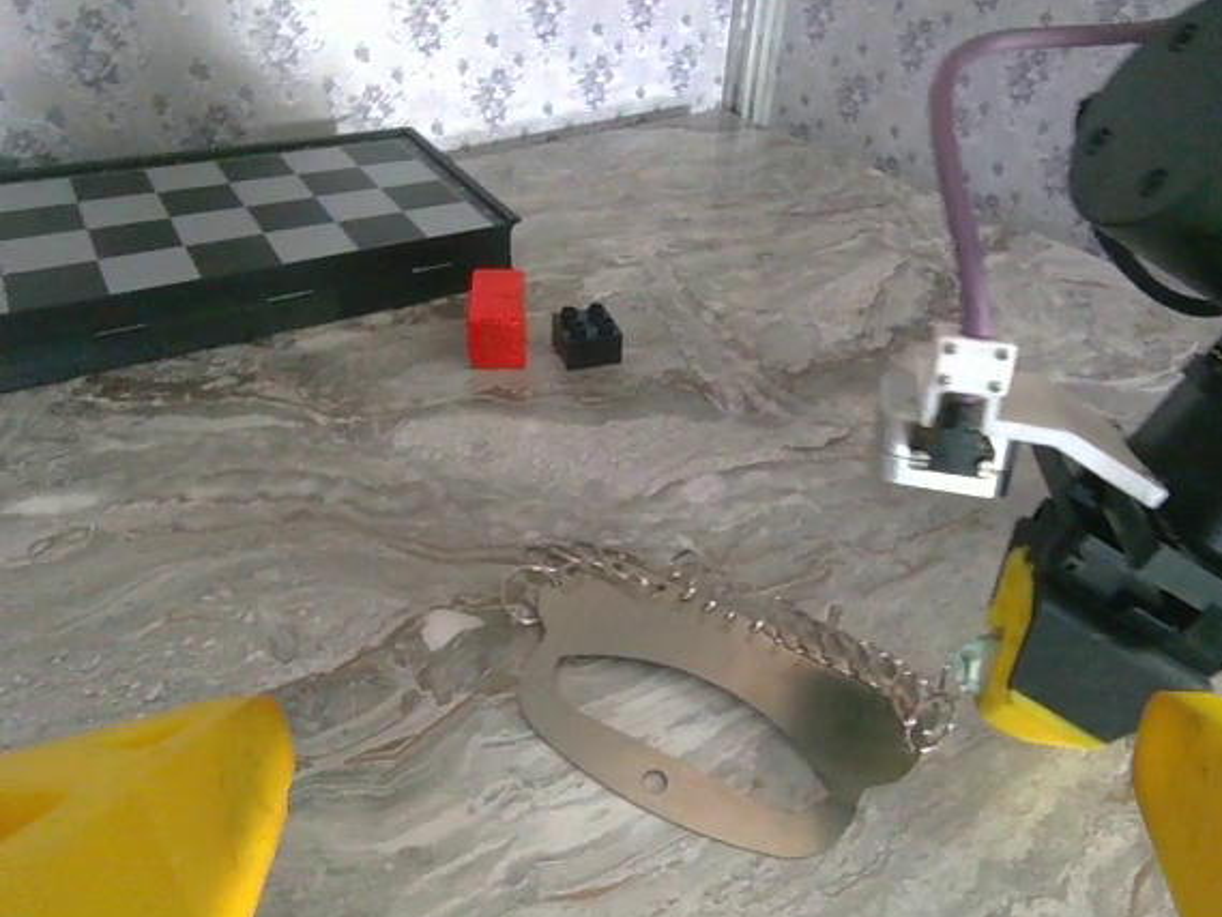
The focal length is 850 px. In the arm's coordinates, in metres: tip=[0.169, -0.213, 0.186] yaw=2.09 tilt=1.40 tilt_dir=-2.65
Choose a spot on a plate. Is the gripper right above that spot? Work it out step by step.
Plate: at (707, 720)
Going straight down, the gripper lands: below the picture
Error right in the picture ~ 0.020 m
Error up in the picture ~ 0.127 m
Picture right, in the arm's axes = (cos(yaw), sin(yaw)) = (cos(2.09), sin(2.09)) = (-0.496, 0.868)
Picture up, in the arm's axes = (-sin(yaw), cos(yaw)) = (-0.868, -0.496)
Move = error right * picture right + error up * picture up = 0.020 * (-0.496, 0.868) + 0.127 * (-0.868, -0.496) = (-0.120, -0.046) m
Goal = tip + move = (0.169, -0.213) + (-0.120, -0.046) = (0.049, -0.259) m
Distance to move = sqrt((-0.120)**2 + (-0.046)**2) = 0.129 m
Lined up (within 0.02 m)? 0.129 >= 0.02, so no
